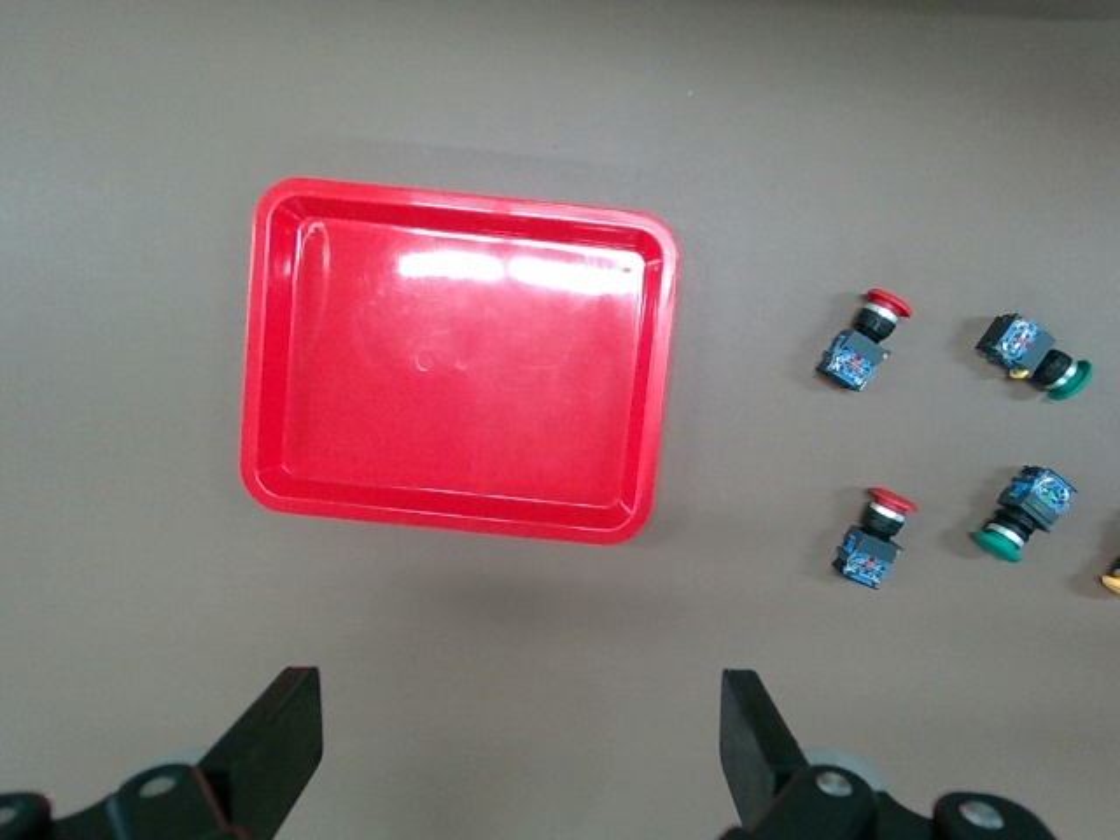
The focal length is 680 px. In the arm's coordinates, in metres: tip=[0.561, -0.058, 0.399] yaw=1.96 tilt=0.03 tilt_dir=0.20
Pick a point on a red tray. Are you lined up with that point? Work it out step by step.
Red tray: at (457, 357)
Going straight down, the gripper lands at: (556, 443)
Offset right in the picture ≈ -0.080 m
Offset up in the picture ≈ 0.072 m
Picture right, in the arm's axes = (cos(yaw), sin(yaw)) = (cos(1.96), sin(1.96)) = (-0.379, 0.925)
Picture up, in the arm's axes = (-sin(yaw), cos(yaw)) = (-0.925, -0.379)
Move = offset right · picture right + offset up · picture up = -0.080 · (-0.379, 0.925) + 0.072 · (-0.925, -0.379) = (-0.036, -0.101) m
Goal = tip + move = (0.561, -0.058) + (-0.036, -0.101) = (0.525, -0.159) m
Length of the move = √((-0.036)² + (-0.101)²) = 0.107 m
Lined up (within 0.02 m)? 0.107 ≥ 0.02, so no
